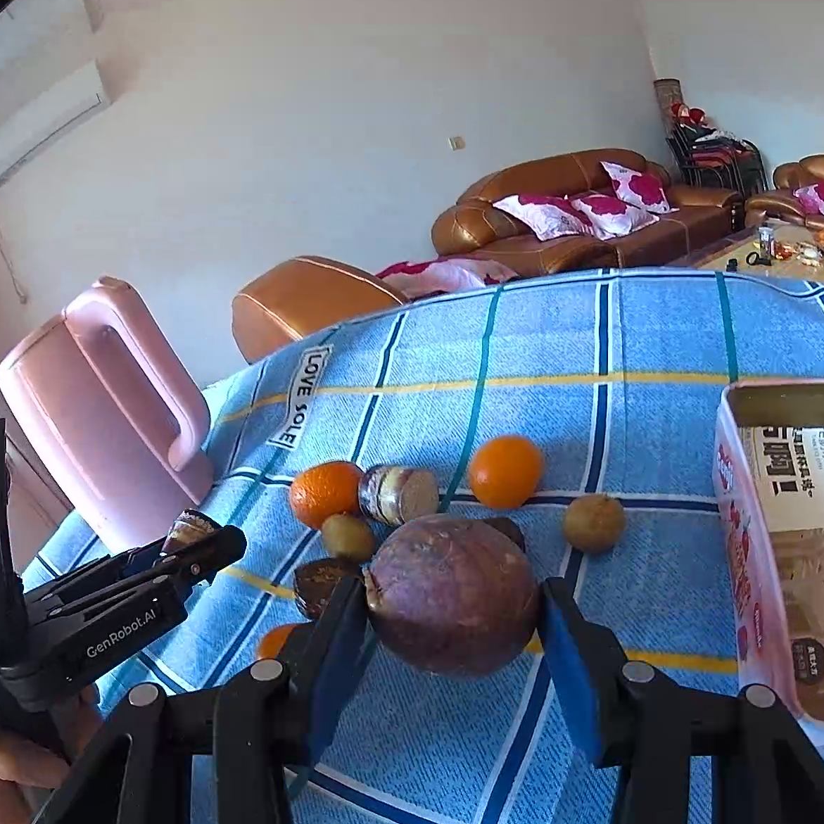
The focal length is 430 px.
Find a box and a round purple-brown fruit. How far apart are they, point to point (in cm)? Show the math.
Box: pixel (773, 407), depth ~ 16.4 cm
Round purple-brown fruit: pixel (449, 585), depth ~ 10.2 cm
Gap across the image ~ 16.8 cm
Depth gap = 16.4 - 10.2 = 6.2 cm
Straight-line distance = sqrt(gap across the image**2 + depth gap**2) = sqrt(16.8**2 + 6.2**2) = 17.9 cm
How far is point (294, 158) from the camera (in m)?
1.678
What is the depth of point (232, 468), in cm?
35.1
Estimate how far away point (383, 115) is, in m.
1.777
